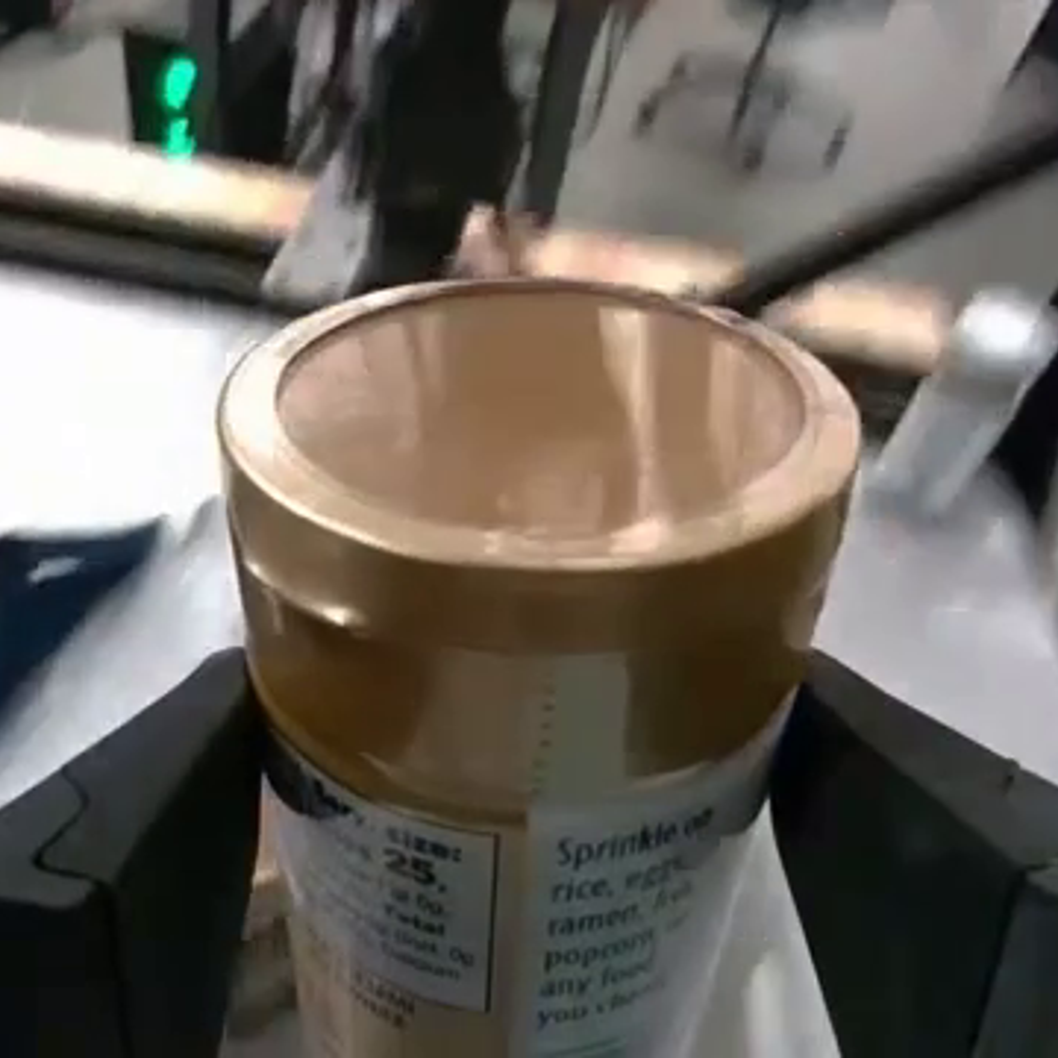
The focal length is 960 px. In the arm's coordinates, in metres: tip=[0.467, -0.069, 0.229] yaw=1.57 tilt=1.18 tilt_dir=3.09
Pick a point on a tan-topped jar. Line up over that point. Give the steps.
Tan-topped jar: at (536, 636)
Spot straight below the gripper: (509, 703)
Offset right in the image ~ -0.005 m, ignoring height (the point only appears right of the landing spot because of the viewpoint)
Offset up in the image ~ -0.023 m, ignoring height (the point only appears above the landing spot because of the viewpoint)
Image right, in the arm's axes = (cos(yaw), sin(yaw)) = (cos(1.57), sin(1.57)) = (0.001, 1.000)
Image up, in the arm's axes = (-sin(yaw), cos(yaw)) = (-1.000, 0.001)
Move = offset right * image right + offset up * image up = -0.005 * (0.001, 1.000) + (-0.023) * (-1.000, 0.001) = (0.023, -0.005) m
New position = tip + move = (0.467, -0.069) + (0.023, -0.005) = (0.490, -0.074) m
Distance to move = sqrt(0.023**2 + (-0.005)**2) = 0.024 m
Lined up before the move (within 0.02 m)? 0.024 >= 0.02, so no
